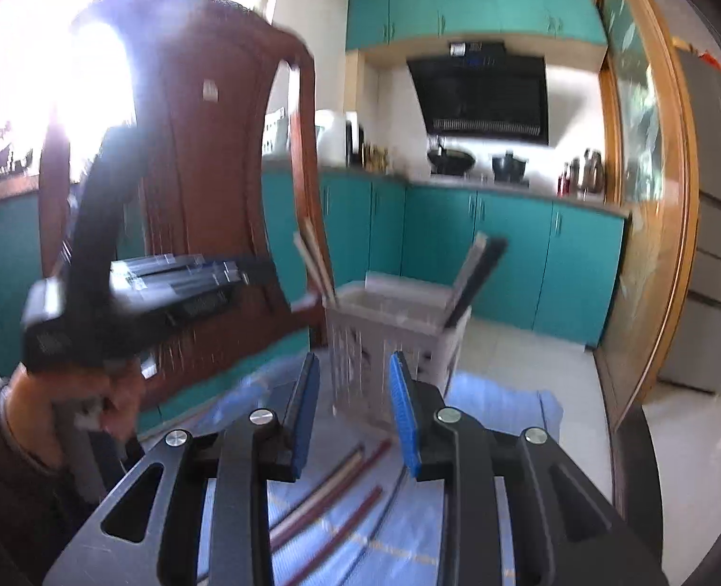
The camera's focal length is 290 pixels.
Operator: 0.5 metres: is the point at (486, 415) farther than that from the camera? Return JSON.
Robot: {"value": false}
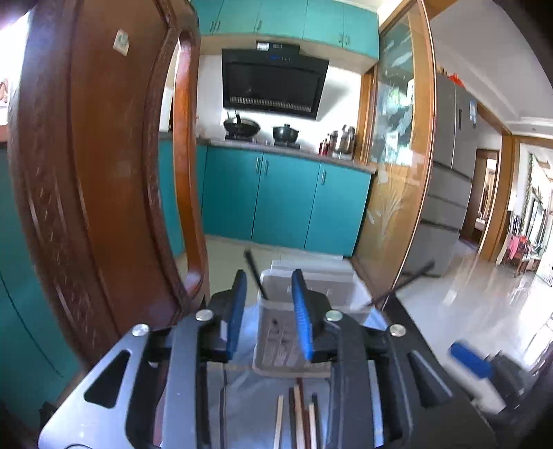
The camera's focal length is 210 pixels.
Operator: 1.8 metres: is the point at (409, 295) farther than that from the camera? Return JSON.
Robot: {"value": false}
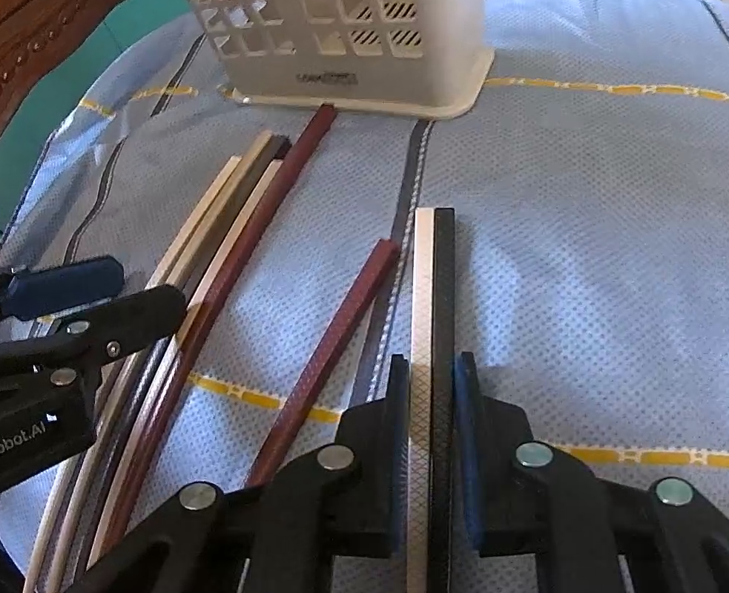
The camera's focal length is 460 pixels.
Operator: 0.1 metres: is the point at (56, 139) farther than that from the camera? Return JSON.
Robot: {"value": true}
